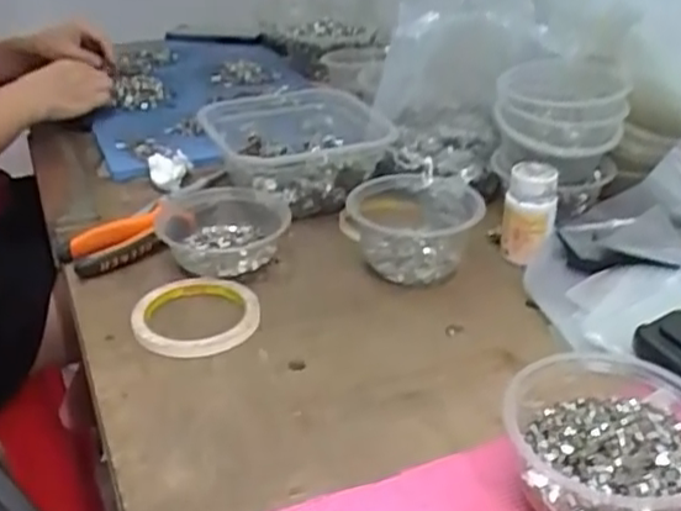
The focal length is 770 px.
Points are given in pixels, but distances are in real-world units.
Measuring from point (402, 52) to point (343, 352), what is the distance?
36.9cm

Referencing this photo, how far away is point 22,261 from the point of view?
0.97 m

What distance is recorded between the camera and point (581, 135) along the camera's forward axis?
69.5 centimetres

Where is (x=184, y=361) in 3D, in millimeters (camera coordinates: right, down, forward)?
(-115, 78, 573)

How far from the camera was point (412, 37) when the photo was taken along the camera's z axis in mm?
788

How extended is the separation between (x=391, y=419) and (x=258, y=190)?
29.4 centimetres

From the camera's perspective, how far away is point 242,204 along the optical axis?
0.73 metres

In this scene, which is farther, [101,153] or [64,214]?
[101,153]

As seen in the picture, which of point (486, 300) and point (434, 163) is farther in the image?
point (434, 163)

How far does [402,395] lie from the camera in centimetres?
53.1

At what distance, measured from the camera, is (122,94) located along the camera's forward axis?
1017 mm

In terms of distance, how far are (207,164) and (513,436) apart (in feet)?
1.79

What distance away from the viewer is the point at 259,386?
1.808ft

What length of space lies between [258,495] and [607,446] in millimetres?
199

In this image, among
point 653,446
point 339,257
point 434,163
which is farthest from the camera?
point 434,163

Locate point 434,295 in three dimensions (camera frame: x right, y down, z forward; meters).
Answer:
(0.078, 0.033, 0.638)

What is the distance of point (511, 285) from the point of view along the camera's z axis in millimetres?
645

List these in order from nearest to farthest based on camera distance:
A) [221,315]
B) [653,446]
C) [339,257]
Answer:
[653,446]
[221,315]
[339,257]

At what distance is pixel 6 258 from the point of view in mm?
972

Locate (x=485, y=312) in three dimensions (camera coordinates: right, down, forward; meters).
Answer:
(0.117, 0.046, 0.620)

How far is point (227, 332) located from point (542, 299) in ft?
0.83

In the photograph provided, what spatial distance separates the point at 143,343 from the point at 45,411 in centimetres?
64.9

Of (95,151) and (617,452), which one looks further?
(95,151)
